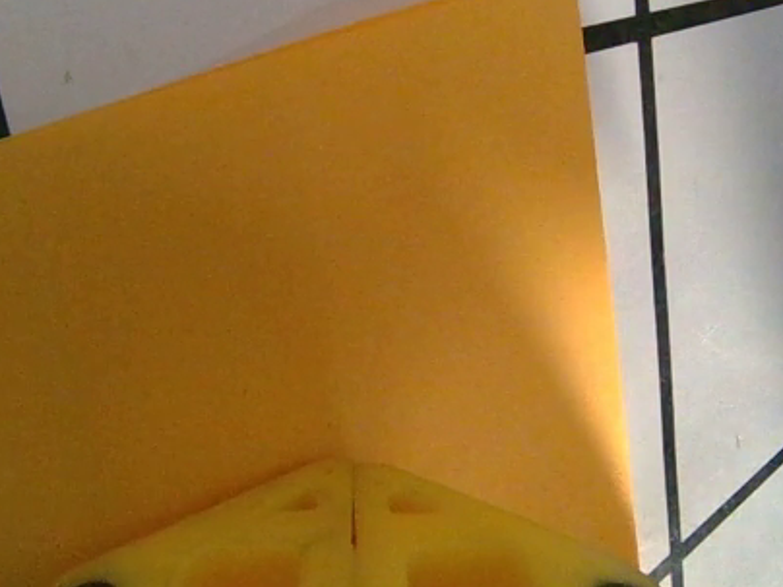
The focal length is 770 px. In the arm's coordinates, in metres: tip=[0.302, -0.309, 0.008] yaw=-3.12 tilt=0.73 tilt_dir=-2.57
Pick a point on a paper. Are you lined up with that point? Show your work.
Paper: pixel (200, 297)
Where the gripper would land if it went straight down: (339, 500)
Error right in the image ≈ -0.018 m
Error up in the image ≈ 0.027 m
Image right, in the arm's axes = (cos(yaw), sin(yaw)) = (cos(-3.12), sin(-3.12)) = (-1.000, -0.022)
Image up, in the arm's axes = (-sin(yaw), cos(yaw)) = (0.022, -1.000)
Move = error right * image right + error up * image up = -0.018 * (-1.000, -0.022) + 0.027 * (0.022, -1.000) = (0.019, -0.027) m
New position = tip + move = (0.302, -0.309) + (0.019, -0.027) = (0.321, -0.336) m
Length of the move = sqrt(0.019^2 + (-0.027)^2) = 0.033 m
Lined up (within 0.02 m)? 0.033 >= 0.02, so no
